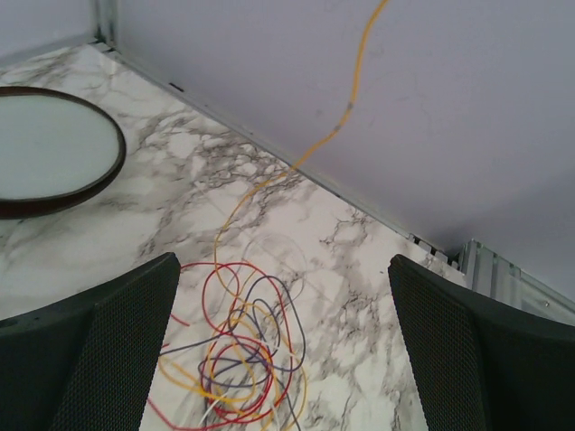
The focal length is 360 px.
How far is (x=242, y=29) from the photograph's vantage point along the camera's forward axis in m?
0.52

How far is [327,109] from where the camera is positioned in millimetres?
540

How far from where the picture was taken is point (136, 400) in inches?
4.35

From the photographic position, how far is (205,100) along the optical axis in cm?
63.3

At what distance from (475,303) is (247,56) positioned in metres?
0.54

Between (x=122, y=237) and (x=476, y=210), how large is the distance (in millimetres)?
485

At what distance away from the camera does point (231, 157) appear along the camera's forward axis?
509 mm

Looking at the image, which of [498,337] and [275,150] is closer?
[498,337]

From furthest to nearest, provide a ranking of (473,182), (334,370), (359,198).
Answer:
(359,198) > (473,182) > (334,370)

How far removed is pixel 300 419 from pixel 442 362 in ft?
0.88

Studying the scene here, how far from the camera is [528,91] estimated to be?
1.347 ft

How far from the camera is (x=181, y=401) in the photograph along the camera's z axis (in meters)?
0.30

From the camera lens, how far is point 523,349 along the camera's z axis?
6.6 cm

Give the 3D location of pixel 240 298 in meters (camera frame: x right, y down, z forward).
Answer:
(-0.050, 0.089, 0.379)

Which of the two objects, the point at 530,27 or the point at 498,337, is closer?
the point at 498,337

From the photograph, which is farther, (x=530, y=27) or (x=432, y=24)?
(x=432, y=24)

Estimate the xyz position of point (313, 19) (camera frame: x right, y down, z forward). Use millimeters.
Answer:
(34, -262, 471)

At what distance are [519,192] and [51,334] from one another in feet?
1.82

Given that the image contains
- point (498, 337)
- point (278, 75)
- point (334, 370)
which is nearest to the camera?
point (498, 337)

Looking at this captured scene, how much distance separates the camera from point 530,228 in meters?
0.51

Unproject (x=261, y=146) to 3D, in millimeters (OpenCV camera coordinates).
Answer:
(-42, -111, 574)

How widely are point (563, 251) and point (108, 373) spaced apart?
1.991ft

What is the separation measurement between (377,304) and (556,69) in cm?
33.1
